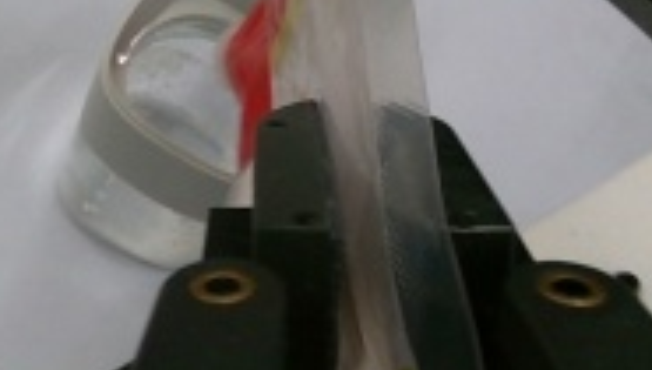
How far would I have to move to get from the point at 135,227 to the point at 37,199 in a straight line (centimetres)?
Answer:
Measured in 3D, the distance from the point at 135,227 to the point at 37,199 is 4.8 centimetres.
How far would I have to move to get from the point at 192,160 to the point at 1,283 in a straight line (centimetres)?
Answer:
Measured in 3D, the distance from the point at 192,160 to the point at 1,283 is 11.4 centimetres.
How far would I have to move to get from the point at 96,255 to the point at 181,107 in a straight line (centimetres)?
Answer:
Measured in 3D, the distance from the point at 96,255 to the point at 181,107 is 7.4 centimetres.
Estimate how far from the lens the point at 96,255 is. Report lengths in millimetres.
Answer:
In camera coordinates, the point at 96,255 has a depth of 308 millimetres.
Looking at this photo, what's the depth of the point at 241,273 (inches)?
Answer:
The estimated depth of the point at 241,273 from the camera is 3.1 inches.
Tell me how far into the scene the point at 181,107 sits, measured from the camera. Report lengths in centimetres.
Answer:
From the lens, the point at 181,107 is about 33.4 centimetres away.
